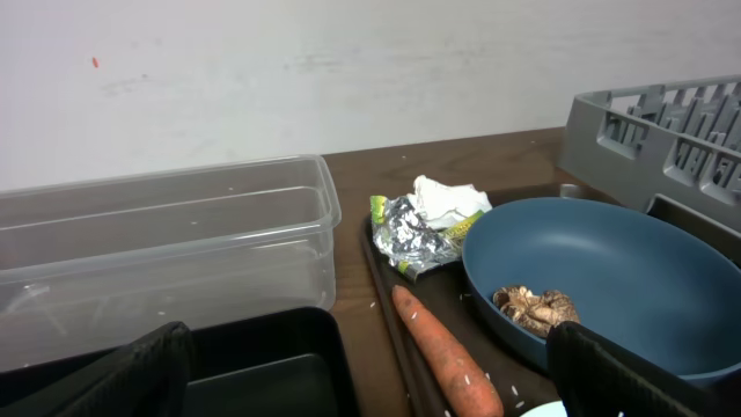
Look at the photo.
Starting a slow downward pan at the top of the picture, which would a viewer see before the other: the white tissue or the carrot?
The white tissue.
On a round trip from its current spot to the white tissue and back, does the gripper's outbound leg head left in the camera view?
No.
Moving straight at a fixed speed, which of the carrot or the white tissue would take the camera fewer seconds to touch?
The carrot.
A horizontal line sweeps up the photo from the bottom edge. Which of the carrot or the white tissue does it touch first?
The carrot.
